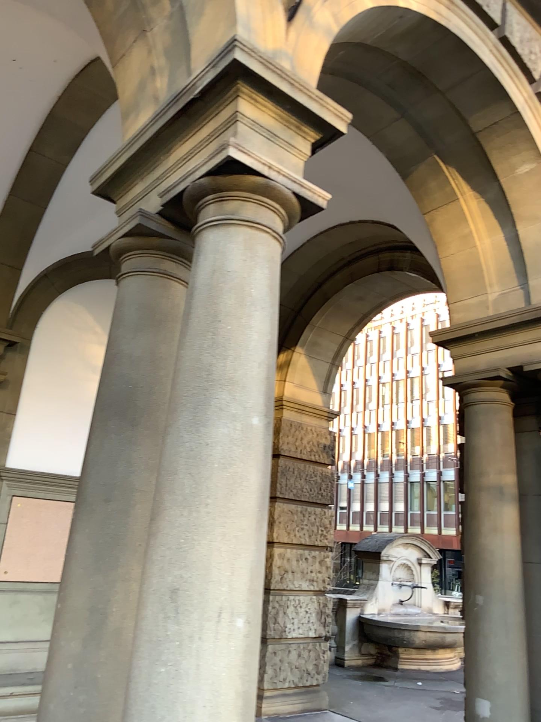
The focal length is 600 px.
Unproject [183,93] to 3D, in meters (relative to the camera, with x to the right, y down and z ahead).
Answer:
(-0.36, -1.08, 2.47)

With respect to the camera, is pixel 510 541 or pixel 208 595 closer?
pixel 208 595

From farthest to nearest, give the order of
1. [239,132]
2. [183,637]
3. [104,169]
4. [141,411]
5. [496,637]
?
[496,637] > [104,169] > [141,411] > [239,132] > [183,637]

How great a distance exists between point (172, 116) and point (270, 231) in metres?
0.80

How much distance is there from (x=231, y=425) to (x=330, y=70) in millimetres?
3005

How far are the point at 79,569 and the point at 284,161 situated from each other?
72.1 inches

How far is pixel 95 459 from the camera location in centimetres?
251

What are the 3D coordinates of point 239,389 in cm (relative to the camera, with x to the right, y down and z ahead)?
(-10, 12, 206)

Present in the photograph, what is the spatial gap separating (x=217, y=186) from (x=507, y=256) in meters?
3.01

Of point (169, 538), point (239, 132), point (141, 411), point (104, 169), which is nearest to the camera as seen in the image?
point (169, 538)

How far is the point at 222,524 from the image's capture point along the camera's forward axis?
6.26ft

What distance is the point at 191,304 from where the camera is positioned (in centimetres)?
220

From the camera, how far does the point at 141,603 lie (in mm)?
1896

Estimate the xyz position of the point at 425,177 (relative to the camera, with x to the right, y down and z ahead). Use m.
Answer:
(1.27, -1.43, 4.88)

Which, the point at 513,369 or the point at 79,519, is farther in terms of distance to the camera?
the point at 513,369

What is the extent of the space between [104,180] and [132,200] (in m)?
0.26

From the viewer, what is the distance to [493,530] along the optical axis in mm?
4234

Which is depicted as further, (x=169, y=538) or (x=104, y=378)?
(x=104, y=378)

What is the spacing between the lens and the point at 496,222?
4.59 metres

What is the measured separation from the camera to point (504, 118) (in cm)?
415

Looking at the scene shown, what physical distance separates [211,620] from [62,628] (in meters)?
0.83

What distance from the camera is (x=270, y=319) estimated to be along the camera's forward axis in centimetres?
224

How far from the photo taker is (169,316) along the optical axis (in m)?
2.72
